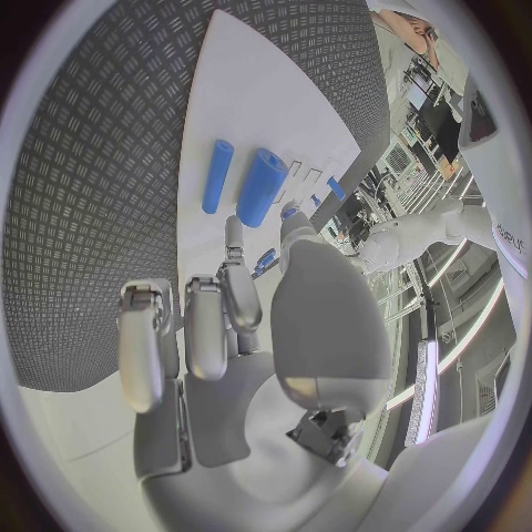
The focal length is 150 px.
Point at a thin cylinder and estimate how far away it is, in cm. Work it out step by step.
Location: (216, 176)
Endpoints: (209, 212), (225, 141)
Span in the image = sqrt((225 - 209)**2 + (212 - 141)**2) = 73 px
True span ~ 4.8 cm
Depth = focal length * true span / span in the image = 150 * 4.8 / 73 = 9.9 cm
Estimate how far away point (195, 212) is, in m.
0.131
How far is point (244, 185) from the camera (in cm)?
13.8
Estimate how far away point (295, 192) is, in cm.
19.9
